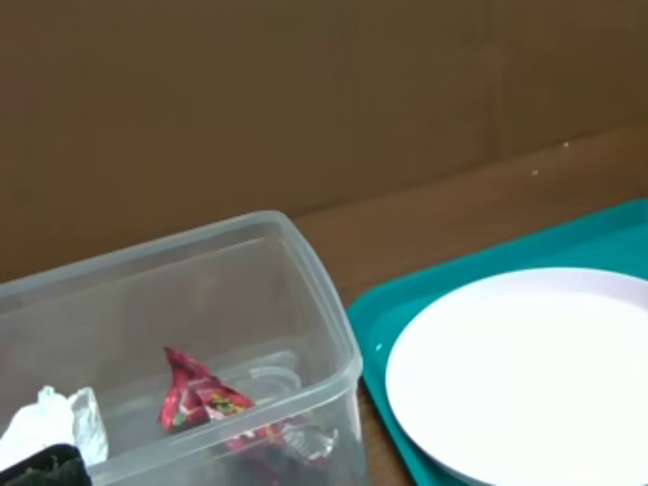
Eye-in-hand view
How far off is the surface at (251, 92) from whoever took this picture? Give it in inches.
approximately 22.7 in
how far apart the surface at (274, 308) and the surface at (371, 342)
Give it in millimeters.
approximately 68 mm
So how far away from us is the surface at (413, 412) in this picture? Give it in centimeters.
approximately 32.4 cm
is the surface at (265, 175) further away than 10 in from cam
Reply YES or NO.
YES
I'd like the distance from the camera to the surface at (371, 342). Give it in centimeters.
approximately 40.8 cm
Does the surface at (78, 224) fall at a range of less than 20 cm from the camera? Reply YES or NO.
NO
